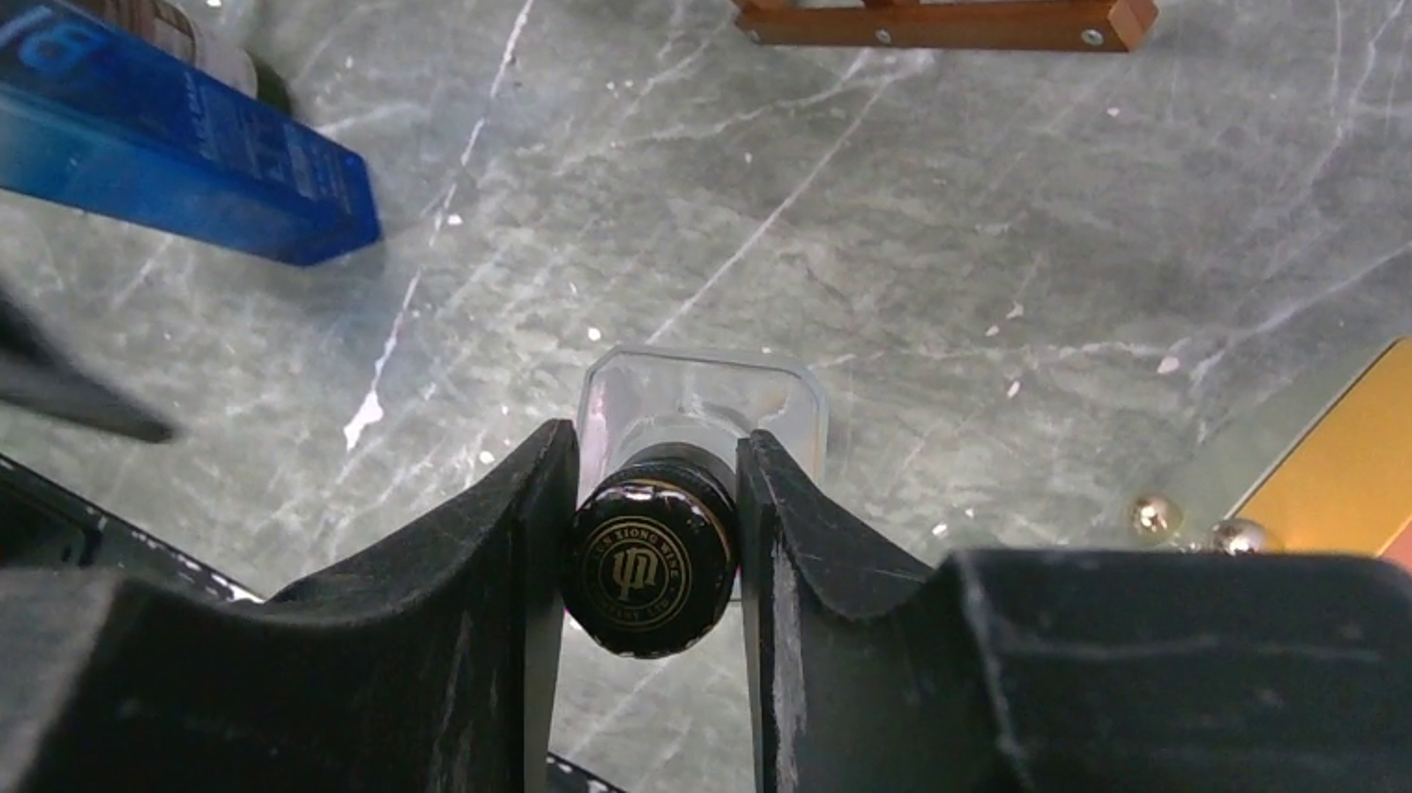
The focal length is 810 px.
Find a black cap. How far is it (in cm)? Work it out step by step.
Position in the image: (653, 532)
Endpoints: (649, 450), (649, 656)
Size in pixels = 656 - 450 = 206 px
Physical size ≈ 3.3 cm
Depth = focal length × physical size / size in pixels = 810 × 3.3 / 206 = 13.0 cm
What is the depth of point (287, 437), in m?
0.490
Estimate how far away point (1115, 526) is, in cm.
40.0
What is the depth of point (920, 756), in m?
0.044
